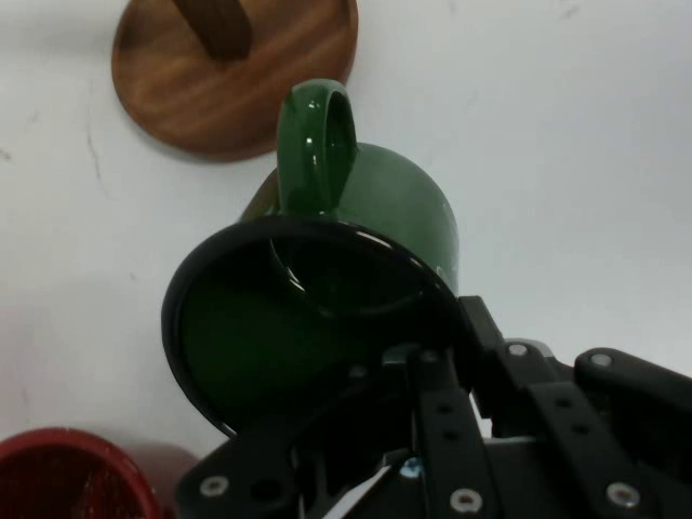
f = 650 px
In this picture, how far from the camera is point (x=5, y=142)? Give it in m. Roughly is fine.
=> The depth is 0.43 m.
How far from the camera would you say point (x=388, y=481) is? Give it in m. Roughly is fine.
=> It's about 0.11 m away.
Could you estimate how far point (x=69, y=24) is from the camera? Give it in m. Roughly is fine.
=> I'd say 0.44 m.
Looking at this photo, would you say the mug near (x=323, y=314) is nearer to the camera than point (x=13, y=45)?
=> Yes.
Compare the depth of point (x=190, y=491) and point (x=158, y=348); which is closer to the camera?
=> Closer: point (x=190, y=491)
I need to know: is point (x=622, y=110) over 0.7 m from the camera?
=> No.
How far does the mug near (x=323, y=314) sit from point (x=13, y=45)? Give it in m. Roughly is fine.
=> Close to 0.35 m.
